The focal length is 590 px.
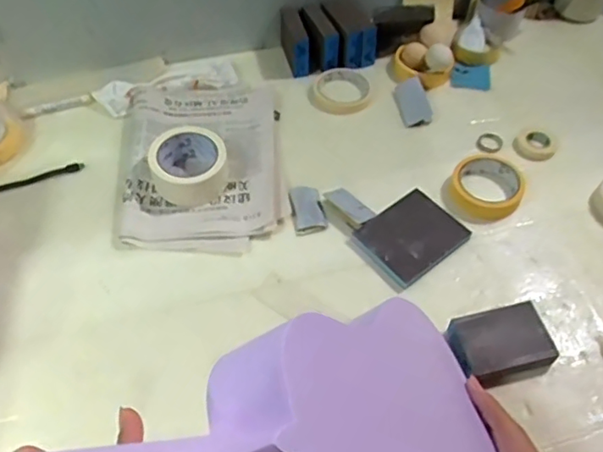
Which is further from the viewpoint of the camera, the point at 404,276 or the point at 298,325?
the point at 404,276

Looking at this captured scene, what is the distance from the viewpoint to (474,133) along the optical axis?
805mm

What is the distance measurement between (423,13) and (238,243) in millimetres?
385

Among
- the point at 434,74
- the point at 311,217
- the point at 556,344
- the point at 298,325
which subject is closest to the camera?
the point at 298,325

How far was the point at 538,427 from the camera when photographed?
1.956 feet

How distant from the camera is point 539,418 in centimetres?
60.0

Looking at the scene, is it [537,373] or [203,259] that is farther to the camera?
[203,259]

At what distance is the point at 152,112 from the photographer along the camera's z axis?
85.5 cm

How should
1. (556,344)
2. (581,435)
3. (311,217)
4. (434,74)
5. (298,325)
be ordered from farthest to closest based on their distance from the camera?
1. (434,74)
2. (311,217)
3. (556,344)
4. (581,435)
5. (298,325)

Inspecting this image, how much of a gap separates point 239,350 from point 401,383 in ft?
0.54

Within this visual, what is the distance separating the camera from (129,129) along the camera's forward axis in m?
0.84

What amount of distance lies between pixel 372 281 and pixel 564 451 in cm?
26.3

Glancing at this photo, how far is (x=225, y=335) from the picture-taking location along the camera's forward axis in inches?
26.45

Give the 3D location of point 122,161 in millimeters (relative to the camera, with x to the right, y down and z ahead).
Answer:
(-243, -88, 803)

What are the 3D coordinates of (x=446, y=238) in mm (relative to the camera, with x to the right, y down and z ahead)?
(173, 15, 706)

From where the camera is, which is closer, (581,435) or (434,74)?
(581,435)

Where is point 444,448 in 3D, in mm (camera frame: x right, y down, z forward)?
(115, 178, 475)

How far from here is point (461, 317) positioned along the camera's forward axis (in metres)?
0.64

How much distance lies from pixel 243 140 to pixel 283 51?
0.603 ft

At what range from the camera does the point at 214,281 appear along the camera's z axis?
2.272 ft

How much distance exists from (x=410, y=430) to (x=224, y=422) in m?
0.19

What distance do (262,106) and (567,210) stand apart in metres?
0.44

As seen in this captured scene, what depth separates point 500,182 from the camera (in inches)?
29.78
